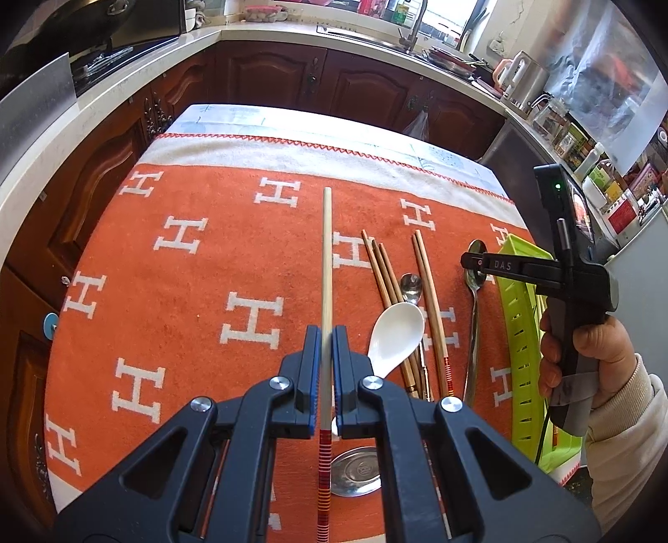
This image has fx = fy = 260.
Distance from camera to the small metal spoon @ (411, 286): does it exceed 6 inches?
Yes
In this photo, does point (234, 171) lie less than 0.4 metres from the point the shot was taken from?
Yes
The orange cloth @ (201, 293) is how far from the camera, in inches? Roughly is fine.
8 inches
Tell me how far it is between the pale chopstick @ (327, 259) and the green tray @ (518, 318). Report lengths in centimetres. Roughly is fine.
25 centimetres
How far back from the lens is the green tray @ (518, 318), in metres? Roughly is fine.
0.23 metres
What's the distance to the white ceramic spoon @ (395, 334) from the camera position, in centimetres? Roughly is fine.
20 centimetres
